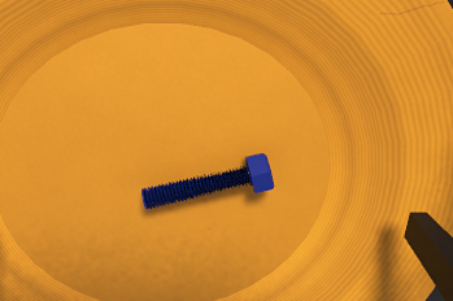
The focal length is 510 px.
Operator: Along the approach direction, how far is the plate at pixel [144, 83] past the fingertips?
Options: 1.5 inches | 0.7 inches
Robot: 0.7 inches
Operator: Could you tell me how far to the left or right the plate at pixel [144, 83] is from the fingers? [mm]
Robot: Left: 12 millimeters.
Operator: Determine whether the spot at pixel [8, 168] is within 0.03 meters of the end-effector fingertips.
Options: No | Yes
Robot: No
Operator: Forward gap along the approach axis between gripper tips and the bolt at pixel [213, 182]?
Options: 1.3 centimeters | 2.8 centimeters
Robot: 1.3 centimeters
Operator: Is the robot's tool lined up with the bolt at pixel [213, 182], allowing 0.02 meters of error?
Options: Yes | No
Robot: Yes
